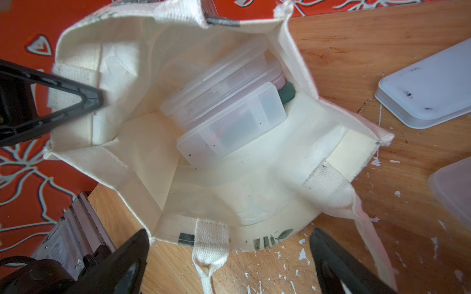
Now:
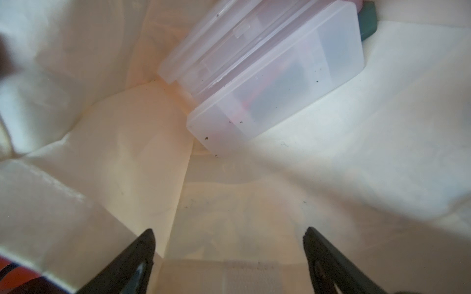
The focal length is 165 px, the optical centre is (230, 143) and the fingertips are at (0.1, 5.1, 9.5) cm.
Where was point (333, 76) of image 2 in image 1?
[270, 121]
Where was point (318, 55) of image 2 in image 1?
[259, 109]
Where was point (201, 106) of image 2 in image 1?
[189, 132]
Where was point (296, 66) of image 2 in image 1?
[249, 113]
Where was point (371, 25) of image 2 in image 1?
[289, 95]
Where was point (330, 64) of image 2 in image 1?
[267, 114]
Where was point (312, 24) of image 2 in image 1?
[255, 92]
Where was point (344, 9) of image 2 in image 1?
[270, 88]
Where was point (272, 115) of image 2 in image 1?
[235, 145]
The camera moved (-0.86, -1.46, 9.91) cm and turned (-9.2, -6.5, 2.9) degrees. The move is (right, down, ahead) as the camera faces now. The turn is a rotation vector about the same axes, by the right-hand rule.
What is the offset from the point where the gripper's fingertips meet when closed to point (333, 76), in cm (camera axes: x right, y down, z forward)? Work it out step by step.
Match in image 1: (270, 121)
Lens distortion: small
With the camera's turn undone = (270, 121) rotated by (9.2, 6.5, -2.9) degrees = (290, 89)
Shift in x = 290 - 333 = -43 px
Pixels from centre = 290 - 230 = 60 px
Depth = (focal length · move right - pixels from centre · move ahead) / shift = (165 · (-0.86) - 60 · 9.91) / (-43) = (-141.9 - 594.6) / (-43) = -736.5 / (-43) = 17.1 cm
Right of the camera ≈ 10.7 cm
Down from the camera ≈ -6.5 cm
Offset = (right, down, depth) - fingertips = (10.7, -6.5, 17.1) - (0.1, 5.1, 9.5) = (10.6, -11.6, 7.6) cm
Between the fingers? no
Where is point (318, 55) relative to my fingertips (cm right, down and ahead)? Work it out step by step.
Match in image 1: (259, 109)
Lens distortion: small
With the camera's turn undone = (259, 109) rotated by (9.2, 6.5, -2.9) degrees = (278, 77)
Shift in x = 278 - 318 = -40 px
Pixels from centre = 278 - 230 = 48 px
Depth = (focal length · move right - pixels from centre · move ahead) / shift = (165 · (-0.86) - 48 · 9.91) / (-40) = (-141.9 - 475.68) / (-40) = -617.58 / (-40) = 15.4 cm
Right of the camera ≈ 8.2 cm
Down from the camera ≈ -7.6 cm
Offset = (right, down, depth) - fingertips = (8.2, -7.6, 15.4) - (0.1, 5.1, 9.5) = (8.1, -12.7, 5.9) cm
Between the fingers? no
